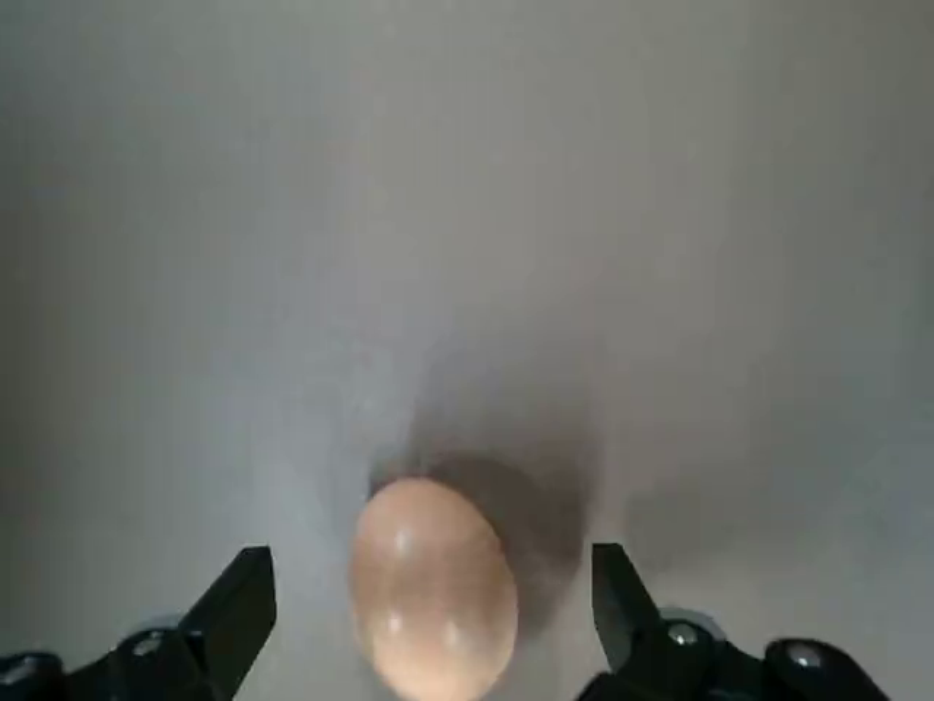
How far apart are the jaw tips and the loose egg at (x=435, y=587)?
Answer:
Approx. 21mm
